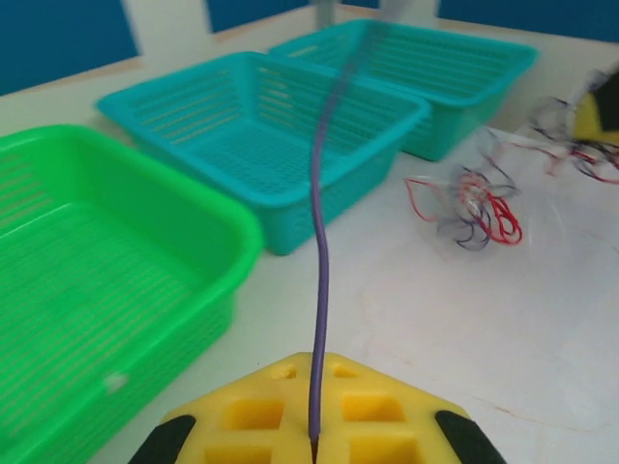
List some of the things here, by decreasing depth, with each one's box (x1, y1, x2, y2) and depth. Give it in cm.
teal plastic basket: [270, 19, 537, 161], 63.7 cm
teal plastic basket: [98, 52, 429, 255], 62.8 cm
red and black wire bundle: [405, 158, 523, 251], 41.9 cm
green plastic basket: [0, 126, 263, 464], 39.4 cm

